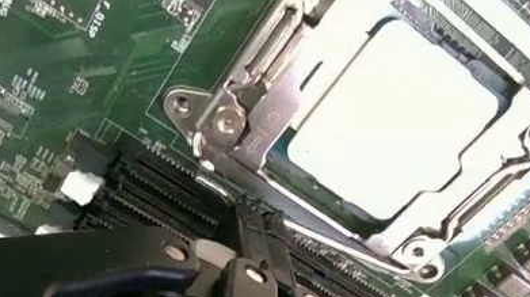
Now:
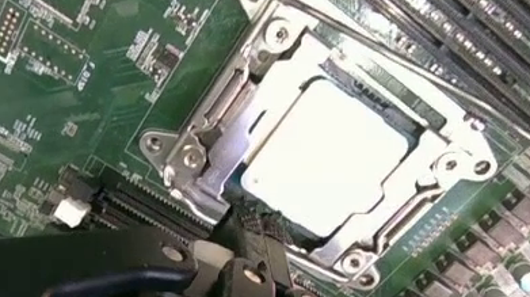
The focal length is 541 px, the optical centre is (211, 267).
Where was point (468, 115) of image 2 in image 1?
out of view
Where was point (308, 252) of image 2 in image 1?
[362, 239]
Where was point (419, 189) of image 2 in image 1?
[504, 162]
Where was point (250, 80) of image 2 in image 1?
[304, 22]
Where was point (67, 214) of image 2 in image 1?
[76, 190]
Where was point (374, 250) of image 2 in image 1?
[442, 236]
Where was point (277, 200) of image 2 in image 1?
[330, 174]
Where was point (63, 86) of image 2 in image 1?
[71, 31]
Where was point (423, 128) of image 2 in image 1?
[518, 85]
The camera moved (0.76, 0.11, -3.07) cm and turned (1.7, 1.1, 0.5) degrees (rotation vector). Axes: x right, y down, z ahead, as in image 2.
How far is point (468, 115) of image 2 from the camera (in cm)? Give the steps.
Match in image 1: out of view, so can't triangulate
Depth ≈ 16.8 cm
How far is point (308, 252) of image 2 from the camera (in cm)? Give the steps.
Match in image 1: (362, 239)
Lens distortion: small
Without the rotation = (362, 239) rotated by (-1.7, -1.1, -0.5) degrees = (351, 254)
Parallax in x = 351 - 308 = 43 px
Pixels from centre = 351 - 211 = 140 px
Depth = (focal length · move right - pixels from centre · move ahead) / parallax = (541 · 0.76 - 140 · (-3.07)) / 43 = (411.16 - (-429.8)) / 43 = 840.96 / 43 = 19.6 cm
